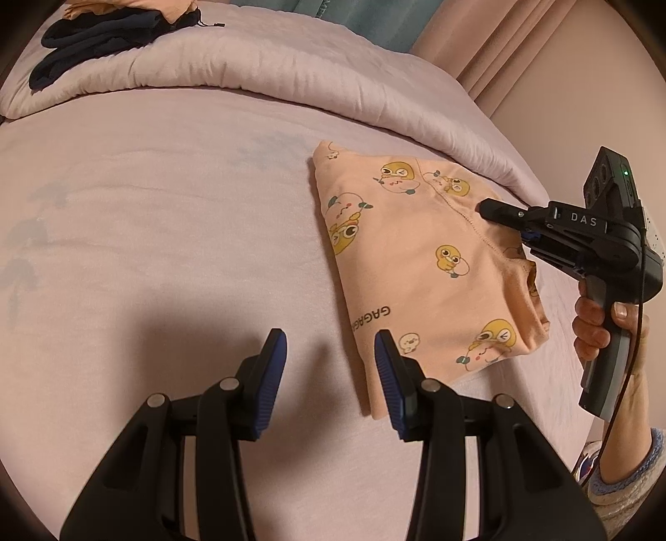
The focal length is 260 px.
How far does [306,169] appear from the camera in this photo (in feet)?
0.827

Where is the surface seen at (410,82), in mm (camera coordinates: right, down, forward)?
(201, -495, 514)

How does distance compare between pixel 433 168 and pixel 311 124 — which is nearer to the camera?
pixel 433 168

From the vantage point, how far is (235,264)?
6.64 inches

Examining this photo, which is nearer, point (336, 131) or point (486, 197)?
point (486, 197)

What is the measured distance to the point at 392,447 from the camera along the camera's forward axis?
5.55 inches

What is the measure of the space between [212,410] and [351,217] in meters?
0.160

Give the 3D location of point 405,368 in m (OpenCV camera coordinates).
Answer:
(0.026, 0.036, 0.087)

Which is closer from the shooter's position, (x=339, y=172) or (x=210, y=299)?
(x=210, y=299)

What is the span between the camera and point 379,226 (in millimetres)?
182

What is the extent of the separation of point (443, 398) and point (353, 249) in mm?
126

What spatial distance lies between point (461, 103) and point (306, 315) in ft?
3.026

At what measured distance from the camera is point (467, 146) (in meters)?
0.415

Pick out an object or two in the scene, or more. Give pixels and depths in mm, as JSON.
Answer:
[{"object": "pink bed sheet", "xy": [167, 233], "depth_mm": 158}, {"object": "peach printed garment", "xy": [421, 266], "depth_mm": 169}]

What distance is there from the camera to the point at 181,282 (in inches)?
5.75

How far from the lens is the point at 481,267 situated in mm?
163

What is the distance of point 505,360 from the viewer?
0.230m

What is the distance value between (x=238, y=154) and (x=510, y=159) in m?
0.622
